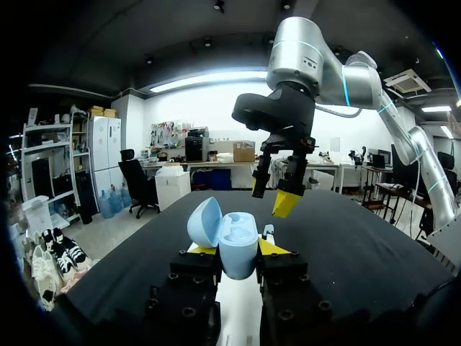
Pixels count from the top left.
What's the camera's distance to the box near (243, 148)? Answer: Roughly 2.41 m
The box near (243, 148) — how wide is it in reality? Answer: Roughly 0.34 m
